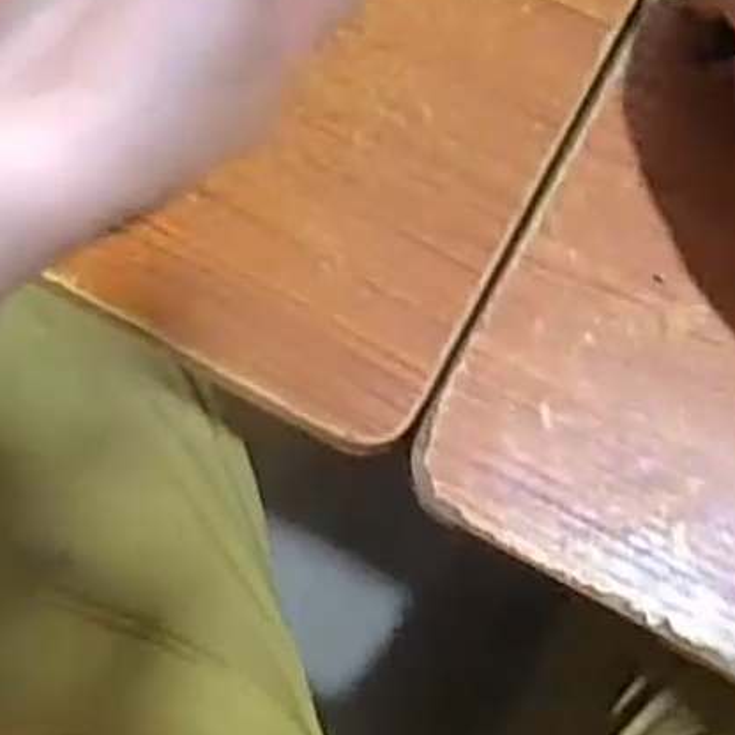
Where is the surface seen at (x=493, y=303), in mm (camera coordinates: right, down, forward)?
(39, -20, 372)

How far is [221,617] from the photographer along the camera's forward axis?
477mm

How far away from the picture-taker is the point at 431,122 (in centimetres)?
38.3

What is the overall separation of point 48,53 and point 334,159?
129 mm

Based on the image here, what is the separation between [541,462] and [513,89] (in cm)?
11.9

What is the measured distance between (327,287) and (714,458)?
4.99 inches

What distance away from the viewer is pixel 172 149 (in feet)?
0.955

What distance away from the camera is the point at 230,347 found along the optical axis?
0.371 metres

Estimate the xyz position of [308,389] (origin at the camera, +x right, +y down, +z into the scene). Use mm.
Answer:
(-18, 6, 367)

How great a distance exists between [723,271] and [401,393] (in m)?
0.106

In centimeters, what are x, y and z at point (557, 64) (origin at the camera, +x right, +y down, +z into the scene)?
(6.1, -9.8, 38.6)

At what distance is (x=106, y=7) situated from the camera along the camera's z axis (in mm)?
268

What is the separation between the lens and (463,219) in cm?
37.7

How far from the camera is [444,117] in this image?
383mm

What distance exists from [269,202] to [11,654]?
199 millimetres

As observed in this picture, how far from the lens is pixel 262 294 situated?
37.4 cm

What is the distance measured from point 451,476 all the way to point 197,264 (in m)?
0.102

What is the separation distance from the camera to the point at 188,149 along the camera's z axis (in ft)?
0.967
